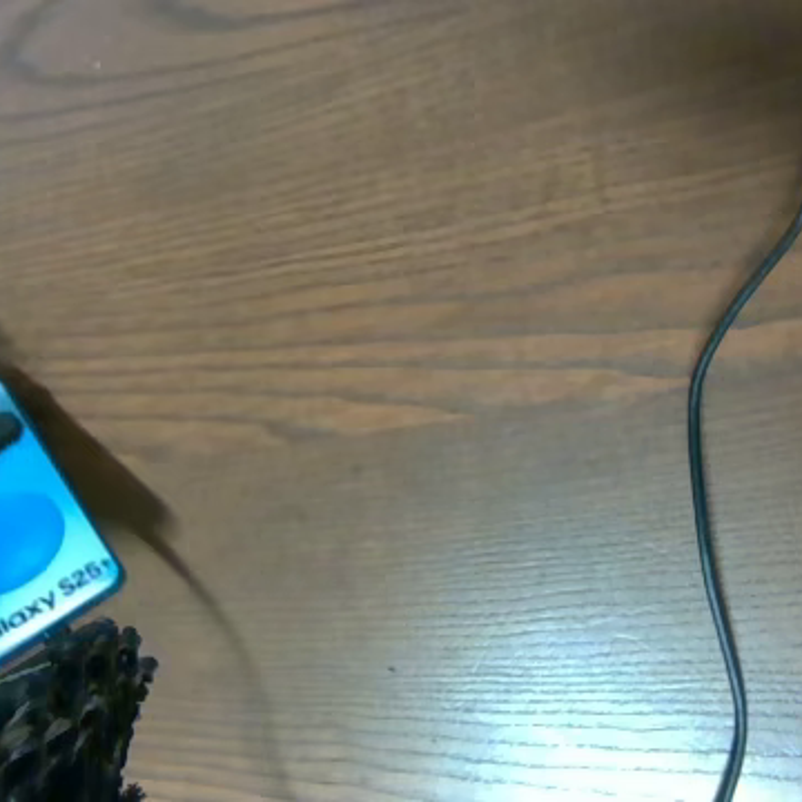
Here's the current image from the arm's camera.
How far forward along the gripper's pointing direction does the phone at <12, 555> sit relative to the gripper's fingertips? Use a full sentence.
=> The gripper's remaining advance to be level with the phone at <12, 555> is 0.206 m.
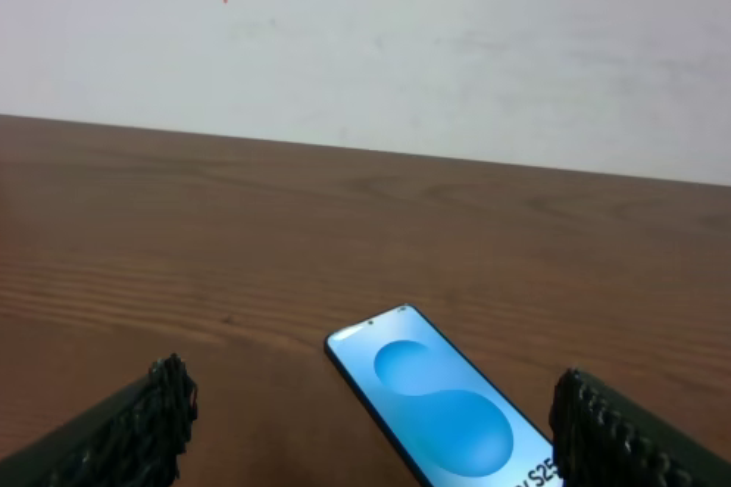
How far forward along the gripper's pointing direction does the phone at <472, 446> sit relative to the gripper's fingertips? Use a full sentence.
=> The gripper's remaining advance to be level with the phone at <472, 446> is 0.110 m.
